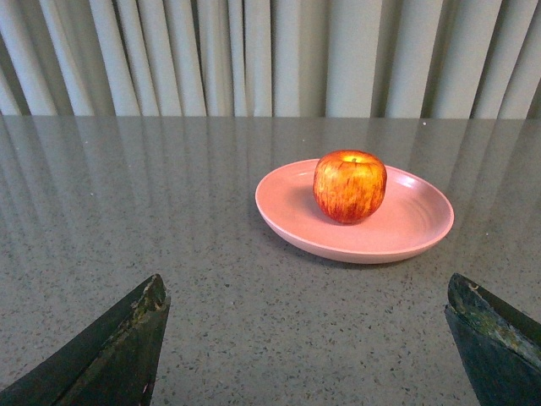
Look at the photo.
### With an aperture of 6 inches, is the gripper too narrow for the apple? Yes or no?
No

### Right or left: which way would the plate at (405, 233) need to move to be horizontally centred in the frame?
left

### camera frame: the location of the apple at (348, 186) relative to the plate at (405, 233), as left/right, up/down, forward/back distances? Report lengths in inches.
left 2.4 / up 1.7 / back 0.9

